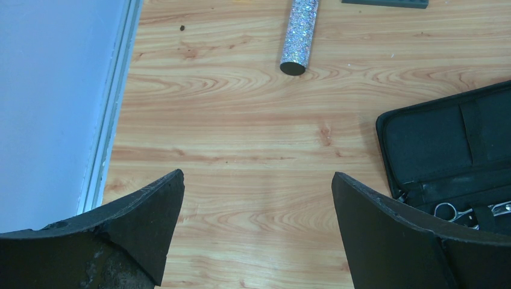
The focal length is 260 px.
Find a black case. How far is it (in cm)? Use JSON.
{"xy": [444, 136], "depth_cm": 31.4}
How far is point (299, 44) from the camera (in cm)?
36.8
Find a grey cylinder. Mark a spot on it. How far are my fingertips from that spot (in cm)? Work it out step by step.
Where the fingertips would meet: pixel (257, 177), depth ≈ 14.9 cm
Grey cylinder: pixel (293, 60), depth ≈ 36.1 cm
Ahead = object depth - fingertip depth = 36.1 - 14.9 = 21.2 cm
Right of the fingertips ≈ 4.8 cm
Down from the fingertips ≈ -13.8 cm
Distance = √(ahead² + right² + down²) = √(21.2² + 4.8² + (-13.8)²) = 25.7 cm
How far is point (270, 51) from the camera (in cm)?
41.2
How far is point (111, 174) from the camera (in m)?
0.39
